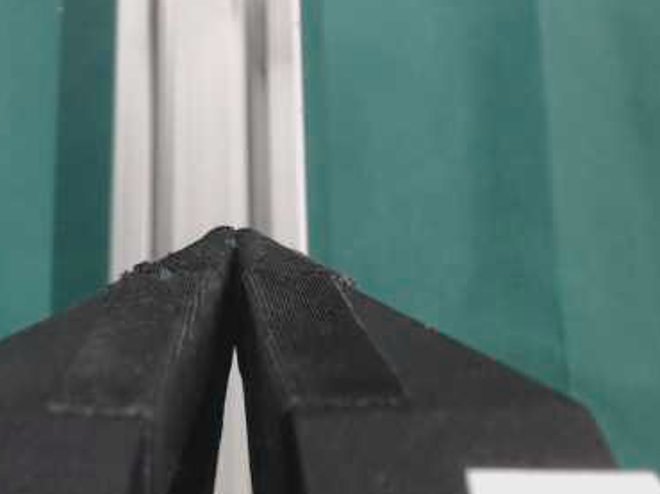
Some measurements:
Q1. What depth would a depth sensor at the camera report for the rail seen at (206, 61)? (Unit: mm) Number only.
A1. 324

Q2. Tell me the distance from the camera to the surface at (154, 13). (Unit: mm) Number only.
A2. 329

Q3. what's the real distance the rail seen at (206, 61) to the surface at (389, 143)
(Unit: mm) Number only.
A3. 58

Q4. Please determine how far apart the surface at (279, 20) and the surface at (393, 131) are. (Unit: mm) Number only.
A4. 47

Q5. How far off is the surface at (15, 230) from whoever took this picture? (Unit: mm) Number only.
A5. 310

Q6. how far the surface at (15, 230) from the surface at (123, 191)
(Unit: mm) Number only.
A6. 32

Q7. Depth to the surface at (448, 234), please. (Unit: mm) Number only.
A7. 323

